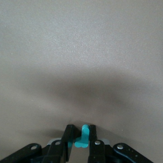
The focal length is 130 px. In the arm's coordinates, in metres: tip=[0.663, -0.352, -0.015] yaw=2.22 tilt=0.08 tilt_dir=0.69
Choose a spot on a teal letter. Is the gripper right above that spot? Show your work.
Teal letter: pixel (83, 136)
Going straight down, the gripper lands at: (81, 132)
Error right in the image: about 0.003 m
Error up in the image: about 0.004 m
Image right, in the arm's axes = (cos(yaw), sin(yaw)) = (cos(2.22), sin(2.22)) = (-0.605, 0.797)
Image up, in the arm's axes = (-sin(yaw), cos(yaw)) = (-0.797, -0.605)
Move = error right * image right + error up * image up = 0.003 * (-0.605, 0.797) + 0.004 * (-0.797, -0.605) = (-0.005, 0.000) m
New position = tip + move = (0.663, -0.352) + (-0.005, 0.000) = (0.658, -0.352) m
Distance to move = sqrt((-0.005)^2 + 0.000^2) = 0.005 m
Lined up (within 0.02 m)? 0.005 < 0.02, so yes
